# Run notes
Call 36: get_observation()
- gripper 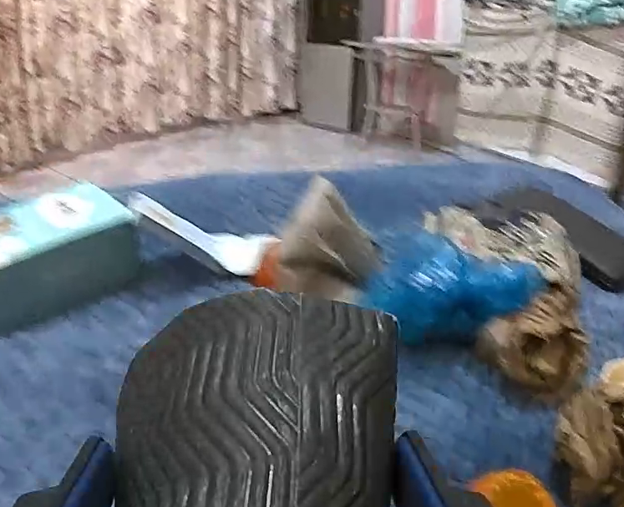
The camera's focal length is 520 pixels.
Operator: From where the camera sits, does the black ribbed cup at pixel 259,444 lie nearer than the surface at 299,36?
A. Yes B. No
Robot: A
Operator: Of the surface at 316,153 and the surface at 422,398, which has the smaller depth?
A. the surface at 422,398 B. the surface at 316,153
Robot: A
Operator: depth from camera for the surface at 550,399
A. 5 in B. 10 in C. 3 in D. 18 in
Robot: B
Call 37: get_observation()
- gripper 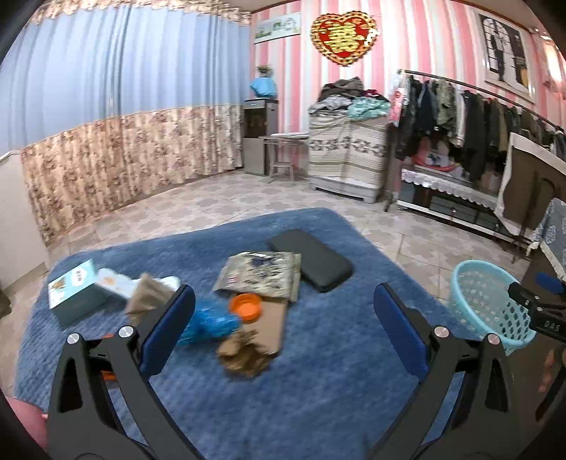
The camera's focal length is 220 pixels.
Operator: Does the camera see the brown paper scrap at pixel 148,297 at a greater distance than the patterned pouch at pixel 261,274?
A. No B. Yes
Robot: A
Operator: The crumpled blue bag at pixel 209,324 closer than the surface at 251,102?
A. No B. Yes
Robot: B
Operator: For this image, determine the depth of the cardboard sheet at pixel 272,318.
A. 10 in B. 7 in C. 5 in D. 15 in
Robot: A
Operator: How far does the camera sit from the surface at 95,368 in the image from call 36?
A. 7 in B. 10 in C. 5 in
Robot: B
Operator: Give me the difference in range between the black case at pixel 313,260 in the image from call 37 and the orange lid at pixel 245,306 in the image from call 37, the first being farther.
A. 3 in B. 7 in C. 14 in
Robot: A
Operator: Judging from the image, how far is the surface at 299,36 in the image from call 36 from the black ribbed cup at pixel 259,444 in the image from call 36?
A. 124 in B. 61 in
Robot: A
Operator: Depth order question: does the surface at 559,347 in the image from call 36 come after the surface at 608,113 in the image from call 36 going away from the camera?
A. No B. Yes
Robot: A
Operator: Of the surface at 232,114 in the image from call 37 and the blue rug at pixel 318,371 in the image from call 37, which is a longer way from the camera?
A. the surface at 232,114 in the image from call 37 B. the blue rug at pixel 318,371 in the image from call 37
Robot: A
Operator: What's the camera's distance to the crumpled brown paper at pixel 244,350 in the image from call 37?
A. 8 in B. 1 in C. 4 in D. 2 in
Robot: A
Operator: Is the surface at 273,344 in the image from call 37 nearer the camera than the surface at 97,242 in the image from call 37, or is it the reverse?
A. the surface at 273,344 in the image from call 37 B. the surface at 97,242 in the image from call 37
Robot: A
